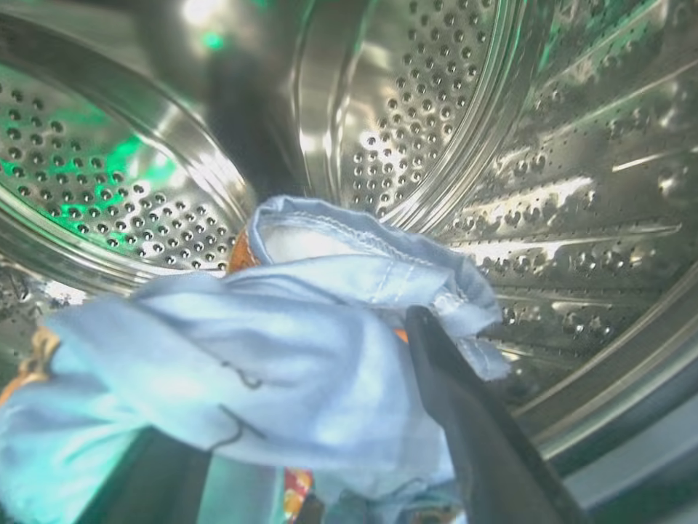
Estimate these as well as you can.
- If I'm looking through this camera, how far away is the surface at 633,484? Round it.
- Approx. 0.10 meters
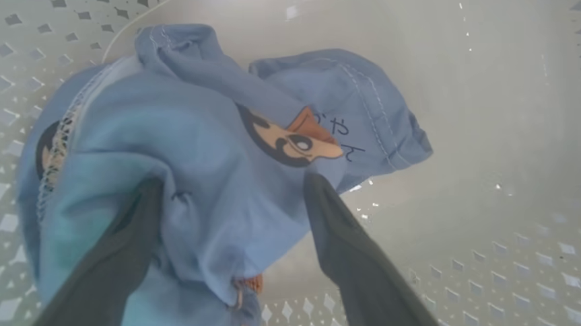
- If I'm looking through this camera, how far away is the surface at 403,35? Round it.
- Approx. 0.20 meters
